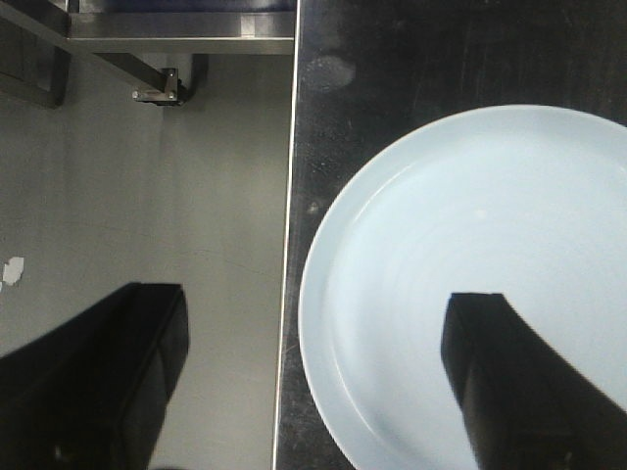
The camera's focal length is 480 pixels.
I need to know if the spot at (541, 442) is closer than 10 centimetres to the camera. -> yes
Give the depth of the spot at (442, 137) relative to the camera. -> Depth: 20.8 centimetres.
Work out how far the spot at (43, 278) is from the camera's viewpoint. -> Roughly 115.6 centimetres.
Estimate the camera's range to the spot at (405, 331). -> 22.5 centimetres or so.
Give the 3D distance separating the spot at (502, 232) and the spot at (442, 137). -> Just about 5.2 centimetres.
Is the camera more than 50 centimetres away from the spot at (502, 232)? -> no
